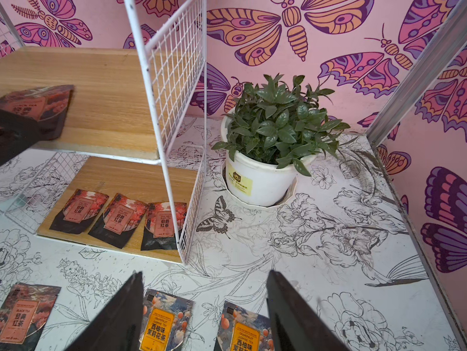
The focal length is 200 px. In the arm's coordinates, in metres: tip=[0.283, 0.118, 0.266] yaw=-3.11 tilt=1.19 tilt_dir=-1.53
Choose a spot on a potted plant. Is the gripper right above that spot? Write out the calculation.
Potted plant: at (278, 121)
Where the gripper would land: (209, 335)
Gap right in the picture ≈ 0.094 m
Gap up in the picture ≈ 0.193 m
Picture right, in the arm's axes = (cos(yaw), sin(yaw)) = (cos(-3.11), sin(-3.11)) = (-1.000, -0.032)
Picture up, in the arm's axes = (-sin(yaw), cos(yaw)) = (0.032, -1.000)
Move = gap right · picture right + gap up · picture up = 0.094 · (-1.000, -0.032) + 0.193 · (0.032, -1.000) = (-0.088, -0.196) m
New position = tip + move = (0.283, 0.118) + (-0.088, -0.196) = (0.195, -0.078) m
Length of the move = √((-0.088)² + (-0.196)²) = 0.215 m
Lined up (within 0.02 m)? 0.215 ≥ 0.02, so no
